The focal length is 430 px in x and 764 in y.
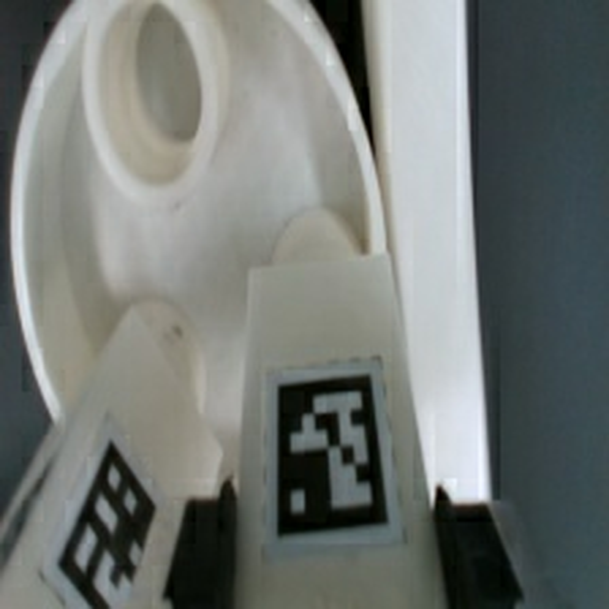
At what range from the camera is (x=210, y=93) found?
12.0cm

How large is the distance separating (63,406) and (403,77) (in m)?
0.11

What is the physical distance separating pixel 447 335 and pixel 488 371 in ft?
0.15

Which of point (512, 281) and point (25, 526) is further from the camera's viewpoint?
point (512, 281)

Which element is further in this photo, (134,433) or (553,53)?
(553,53)

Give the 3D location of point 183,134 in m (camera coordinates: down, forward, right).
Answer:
(-0.029, 0.133, -0.039)

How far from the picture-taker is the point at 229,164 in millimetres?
136

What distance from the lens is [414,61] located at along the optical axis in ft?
0.35

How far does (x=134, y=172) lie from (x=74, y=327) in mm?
36

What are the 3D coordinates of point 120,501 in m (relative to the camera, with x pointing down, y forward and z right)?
(0.028, 0.105, -0.046)

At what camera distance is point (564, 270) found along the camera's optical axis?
0.15 m

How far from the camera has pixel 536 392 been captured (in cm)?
16.4

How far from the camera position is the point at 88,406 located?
0.10 m

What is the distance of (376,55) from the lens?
11.1 centimetres

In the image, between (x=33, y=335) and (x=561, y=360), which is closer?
(x=33, y=335)

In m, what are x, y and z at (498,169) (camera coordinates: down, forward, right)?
(-0.024, 0.143, 0.063)

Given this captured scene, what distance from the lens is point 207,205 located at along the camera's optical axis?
0.455 feet

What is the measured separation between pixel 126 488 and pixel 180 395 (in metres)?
0.03

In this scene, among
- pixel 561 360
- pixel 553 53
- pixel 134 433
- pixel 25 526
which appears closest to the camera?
pixel 25 526

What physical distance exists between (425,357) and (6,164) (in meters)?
0.14

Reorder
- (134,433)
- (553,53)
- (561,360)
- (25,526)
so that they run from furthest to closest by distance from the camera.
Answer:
(561,360)
(553,53)
(134,433)
(25,526)

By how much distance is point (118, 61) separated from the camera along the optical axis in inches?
4.80

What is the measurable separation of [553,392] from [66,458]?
162 millimetres
